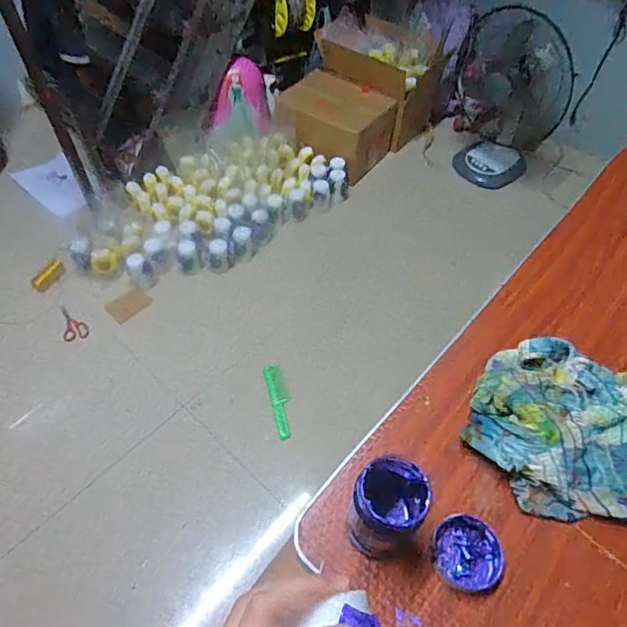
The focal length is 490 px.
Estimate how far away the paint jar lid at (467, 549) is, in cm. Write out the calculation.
Edge pixels: (467, 514), (467, 592)
True size: about 6.8 cm
Apparent size = 592 - 514 = 78 px
Depth = focal length * true size / apparent size = 490 * 6.8 / 78 = 42.7 cm
